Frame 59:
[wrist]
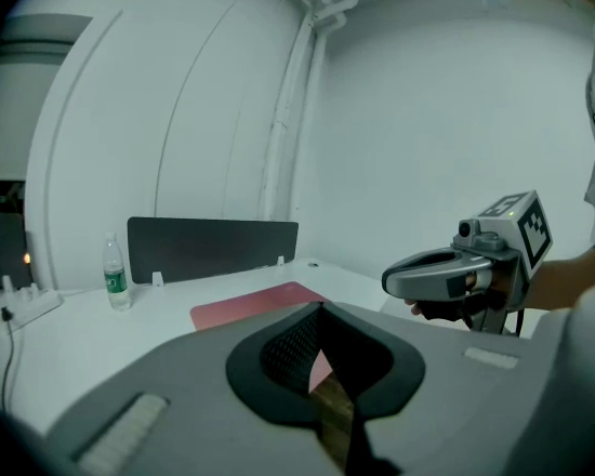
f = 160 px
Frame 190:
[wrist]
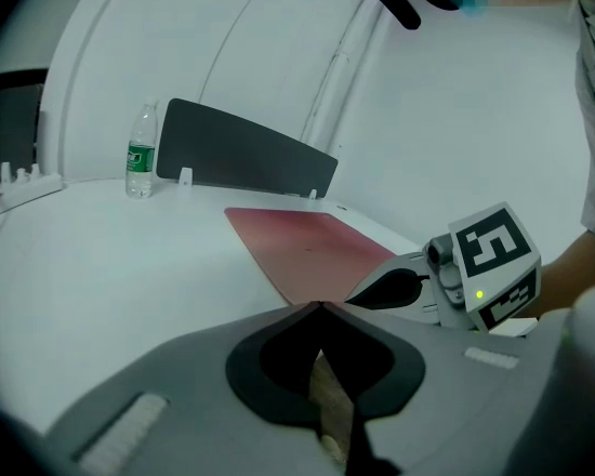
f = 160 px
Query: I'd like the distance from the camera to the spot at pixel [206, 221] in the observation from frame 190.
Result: 0.33 m
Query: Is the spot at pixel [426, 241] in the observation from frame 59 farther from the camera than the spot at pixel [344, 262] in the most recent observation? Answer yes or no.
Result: Yes
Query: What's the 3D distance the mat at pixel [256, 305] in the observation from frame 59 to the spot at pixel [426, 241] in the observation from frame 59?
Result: 0.82 m
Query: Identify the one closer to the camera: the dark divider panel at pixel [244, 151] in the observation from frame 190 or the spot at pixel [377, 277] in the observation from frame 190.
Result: The spot at pixel [377, 277] in the observation from frame 190
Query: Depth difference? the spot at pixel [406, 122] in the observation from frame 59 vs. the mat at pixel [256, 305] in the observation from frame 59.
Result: 0.14 m
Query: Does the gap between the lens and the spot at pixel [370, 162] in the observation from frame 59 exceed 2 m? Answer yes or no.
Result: No
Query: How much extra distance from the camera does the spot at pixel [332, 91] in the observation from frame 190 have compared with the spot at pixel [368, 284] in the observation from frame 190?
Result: 0.42 m
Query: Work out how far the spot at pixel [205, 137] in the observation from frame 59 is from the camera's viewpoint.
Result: 0.61 m
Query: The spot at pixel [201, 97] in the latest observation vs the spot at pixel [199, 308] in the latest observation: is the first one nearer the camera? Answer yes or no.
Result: No
